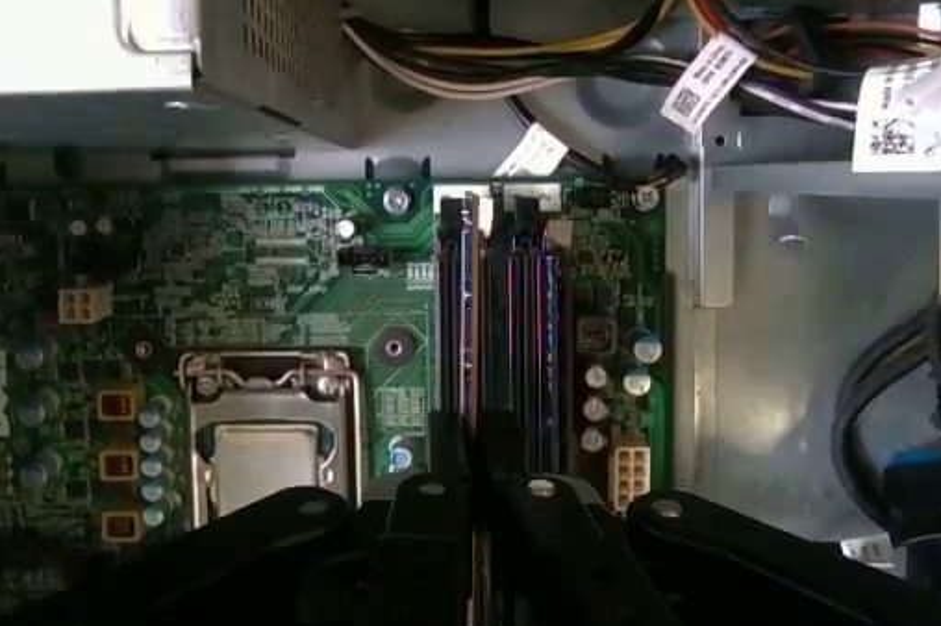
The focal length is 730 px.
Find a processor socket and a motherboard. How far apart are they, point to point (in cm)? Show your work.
Processor socket: pixel (275, 413), depth ≈ 21.4 cm
Motherboard: pixel (73, 373), depth ≈ 21.9 cm
Offset across the image ≈ 6.3 cm
Depth offset = 21.9 − 21.4 = 0.5 cm
Distance = √(offset across the image² + depth offset²) = √(6.3² + 0.5²) = 6.3 cm
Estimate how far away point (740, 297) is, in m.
0.231
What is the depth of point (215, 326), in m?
0.218
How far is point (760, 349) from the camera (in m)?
0.232
